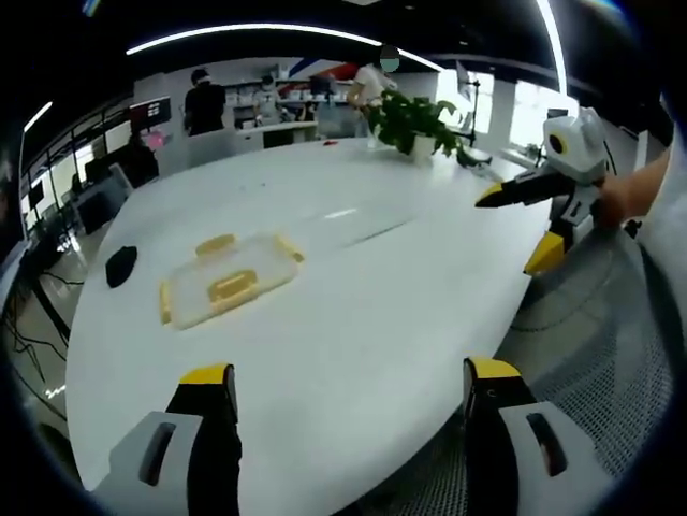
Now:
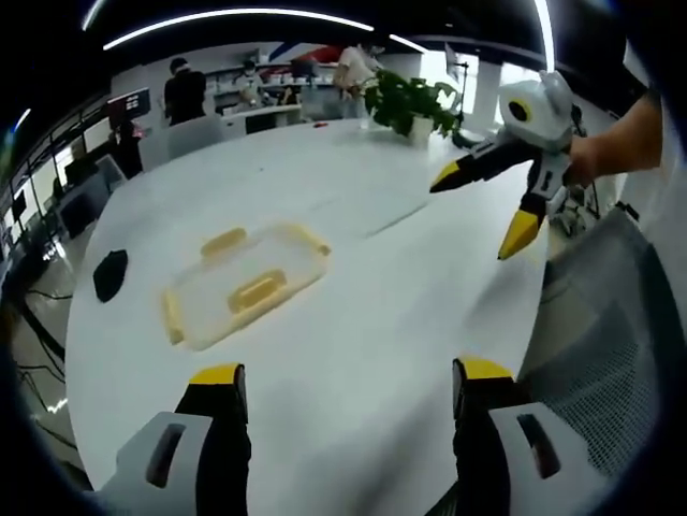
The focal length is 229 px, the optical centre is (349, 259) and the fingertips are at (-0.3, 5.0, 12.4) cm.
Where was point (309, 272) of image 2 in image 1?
[281, 274]
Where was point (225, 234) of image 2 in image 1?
[217, 238]
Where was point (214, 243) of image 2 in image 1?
[206, 245]
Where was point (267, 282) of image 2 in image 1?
[240, 279]
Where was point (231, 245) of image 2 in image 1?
[221, 248]
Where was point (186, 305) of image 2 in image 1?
[176, 293]
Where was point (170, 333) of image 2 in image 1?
[161, 315]
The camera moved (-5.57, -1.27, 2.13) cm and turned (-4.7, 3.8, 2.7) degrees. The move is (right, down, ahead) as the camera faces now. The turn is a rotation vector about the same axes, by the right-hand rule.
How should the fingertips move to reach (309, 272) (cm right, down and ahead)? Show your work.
In image 1: (281, 274)
Lens distortion: small
Corrected for the turn = (281, 274) rotated by (4.7, -3.8, -2.7) degrees = (265, 259)
Shift in x = 265 - 309 = -44 px
Pixels from centre = 265 - 349 = -84 px
Depth = (focal length · move right - pixels from centre · move ahead) / shift = (229 · (-5.57) - (-84) · 2.13) / (-44) = (-1275.53 - (-178.92)) / (-44) = -1096.61 / (-44) = 24.9 cm
Right of the camera = (x - centre x) · depth / focal length = (309 - 349) · 24.9 / 229 = -4.3 cm
Down from the camera = (y - centre y) · depth / focal length = (272 - 259) · 24.9 / 229 = 1.4 cm
Offset = (right, down, depth) - fingertips = (-4.3, 1.4, 24.9) - (-0.3, 5.0, 12.4) = (-4.0, -3.6, 12.5) cm
Is that point where the fingertips would close? no
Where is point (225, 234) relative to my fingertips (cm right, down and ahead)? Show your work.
In image 1: (217, 238)
Lens distortion: too large to triangulate
Estimated depth ≈ 23.8 cm
Right of the camera ≈ -14.4 cm
Down from the camera ≈ -2.9 cm
Offset = (right, down, depth) - fingertips = (-14.4, -2.9, 23.8) - (-0.3, 5.0, 12.4) = (-14.1, -7.9, 11.4) cm
Is that point where the fingertips would close? no
